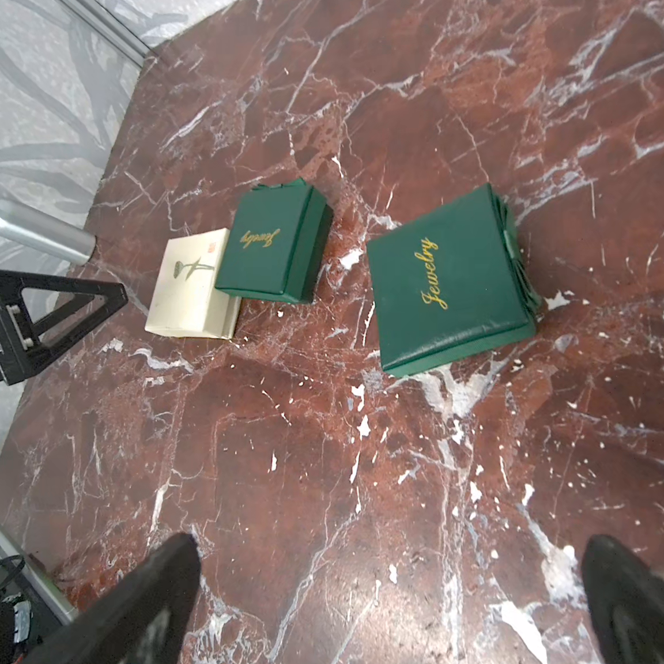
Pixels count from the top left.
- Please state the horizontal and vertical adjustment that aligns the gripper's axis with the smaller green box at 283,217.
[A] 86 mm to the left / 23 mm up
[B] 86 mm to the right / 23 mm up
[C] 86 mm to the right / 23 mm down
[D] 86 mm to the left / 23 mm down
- [A]
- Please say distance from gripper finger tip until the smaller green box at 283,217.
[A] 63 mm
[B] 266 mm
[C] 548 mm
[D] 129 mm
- [B]
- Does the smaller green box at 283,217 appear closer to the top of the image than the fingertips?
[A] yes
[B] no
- [A]
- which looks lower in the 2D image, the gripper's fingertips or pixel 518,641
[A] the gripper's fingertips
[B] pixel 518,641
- [B]
